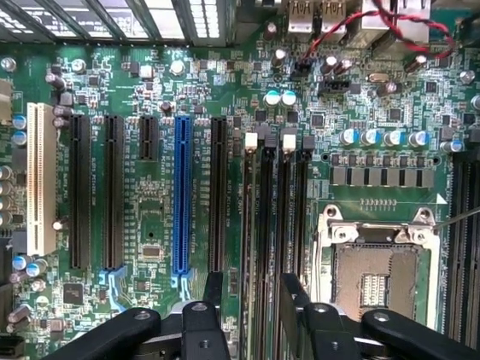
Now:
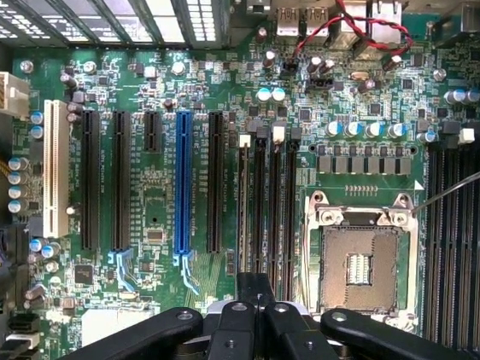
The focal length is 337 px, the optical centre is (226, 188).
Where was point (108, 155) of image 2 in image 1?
[100, 164]
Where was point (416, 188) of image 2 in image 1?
[438, 202]
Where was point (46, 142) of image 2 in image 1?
[30, 149]
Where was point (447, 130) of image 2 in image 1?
[475, 139]
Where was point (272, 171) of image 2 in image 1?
[280, 182]
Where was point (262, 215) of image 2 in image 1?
[269, 231]
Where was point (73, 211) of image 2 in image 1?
[60, 226]
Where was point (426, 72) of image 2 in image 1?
[452, 74]
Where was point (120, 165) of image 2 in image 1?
[112, 175]
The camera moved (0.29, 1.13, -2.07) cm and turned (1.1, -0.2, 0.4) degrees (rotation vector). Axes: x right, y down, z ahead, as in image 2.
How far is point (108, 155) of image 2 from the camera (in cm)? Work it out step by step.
Same point in image 1: (100, 164)
Lens distortion: small
Corrected for the turn = (100, 164) rotated by (-1.1, 0.2, -0.4) degrees = (101, 171)
Parallax in y = 171 - 155 = 16 px
Pixels from centre = 171 - 188 = -17 px
Depth = (focal length · move down - pixels from centre · move ahead) / parallax = (337 · 1.13 - (-17) · (-2.07)) / 16 = (380.81 - 35.19) / 16 = 345.62 / 16 = 21.6 cm
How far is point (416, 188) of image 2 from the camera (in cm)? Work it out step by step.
Same point in image 1: (438, 202)
Lens distortion: small
Corrected for the turn = (438, 202) rotated by (-1.1, 0.2, -0.4) degrees = (440, 207)
Parallax in x = 440 - 416 = 24 px
Pixels from centre = 440 - 226 = 214 px
Depth = (focal length · move right - pixels from centre · move ahead) / parallax = (337 · 0.29 - 214 · (-2.07)) / 24 = (97.73 - (-442.98)) / 24 = 540.71 / 24 = 22.5 cm
